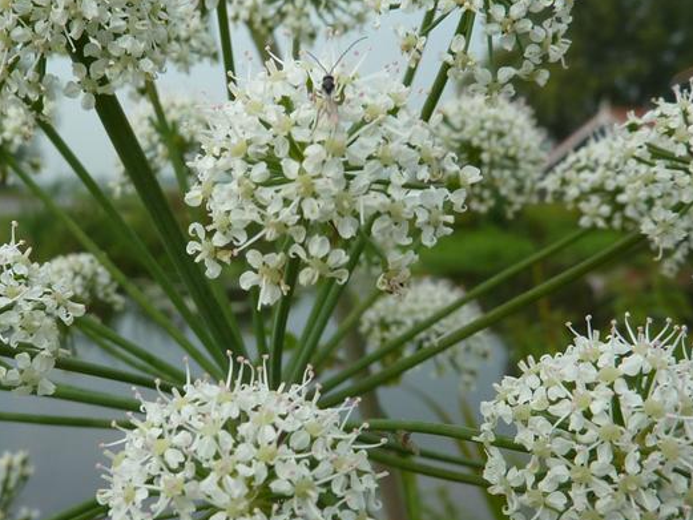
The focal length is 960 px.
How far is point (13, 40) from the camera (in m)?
0.070
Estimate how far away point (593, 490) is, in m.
0.061
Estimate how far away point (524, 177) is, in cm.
11.1
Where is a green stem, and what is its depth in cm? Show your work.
Position in the image: (487, 318)
Endpoints: (323, 403), (643, 237)
Apparent size = sqrt((643 - 323)^2 + (403 - 237)^2) = 360 px
Physical size: about 2.7 cm
Depth = focal length * physical size / apparent size = 960 * 2.7 / 360 = 7.2 cm
